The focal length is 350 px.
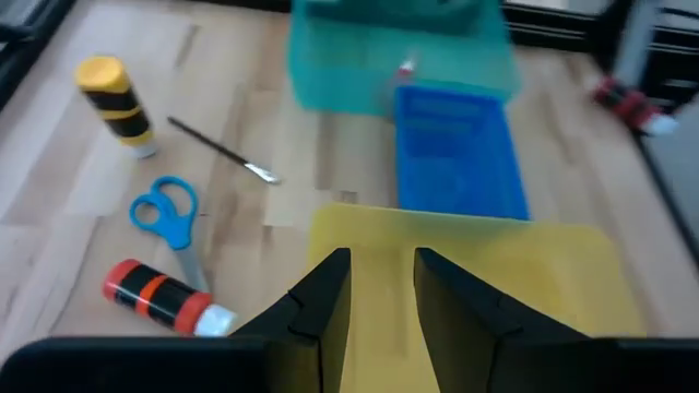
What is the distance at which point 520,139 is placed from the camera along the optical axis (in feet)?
1.418

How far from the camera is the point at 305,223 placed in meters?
0.338

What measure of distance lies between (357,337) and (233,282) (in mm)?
116

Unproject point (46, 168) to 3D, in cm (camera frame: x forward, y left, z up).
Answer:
(32.8, 28.7, 2.9)

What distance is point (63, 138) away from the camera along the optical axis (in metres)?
0.347

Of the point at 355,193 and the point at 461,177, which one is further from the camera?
the point at 461,177

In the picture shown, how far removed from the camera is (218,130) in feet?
1.235

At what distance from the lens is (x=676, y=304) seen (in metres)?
0.349

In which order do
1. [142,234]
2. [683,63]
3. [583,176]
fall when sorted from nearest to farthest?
[142,234] → [583,176] → [683,63]

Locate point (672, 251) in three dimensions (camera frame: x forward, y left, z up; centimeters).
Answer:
(37.9, -34.6, -5.6)

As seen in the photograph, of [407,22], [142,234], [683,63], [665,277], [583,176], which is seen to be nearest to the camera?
[142,234]

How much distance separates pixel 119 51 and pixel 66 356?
49.0cm

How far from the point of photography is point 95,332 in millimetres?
269

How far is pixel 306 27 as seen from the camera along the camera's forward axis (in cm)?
46.7

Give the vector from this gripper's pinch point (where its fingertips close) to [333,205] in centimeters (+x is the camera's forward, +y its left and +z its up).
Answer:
(16.4, 2.5, 1.5)

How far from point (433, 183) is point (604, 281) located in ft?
0.572

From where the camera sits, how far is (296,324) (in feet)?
0.200

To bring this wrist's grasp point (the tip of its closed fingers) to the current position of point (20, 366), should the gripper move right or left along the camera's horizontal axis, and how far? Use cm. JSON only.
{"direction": "left", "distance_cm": 4.3}

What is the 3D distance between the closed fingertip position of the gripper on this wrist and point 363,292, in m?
0.212

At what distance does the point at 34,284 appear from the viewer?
0.279m

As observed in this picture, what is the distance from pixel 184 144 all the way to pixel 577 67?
549 millimetres

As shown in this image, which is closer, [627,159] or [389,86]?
[389,86]

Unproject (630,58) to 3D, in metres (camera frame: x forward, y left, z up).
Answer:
(0.480, -0.381, 0.194)

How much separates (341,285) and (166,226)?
11.11 inches

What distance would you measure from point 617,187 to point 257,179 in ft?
1.358

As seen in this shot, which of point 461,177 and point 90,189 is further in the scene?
point 461,177

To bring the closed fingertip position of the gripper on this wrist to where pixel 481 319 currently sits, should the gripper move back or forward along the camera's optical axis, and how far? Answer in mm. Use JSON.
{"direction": "back", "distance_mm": 46}
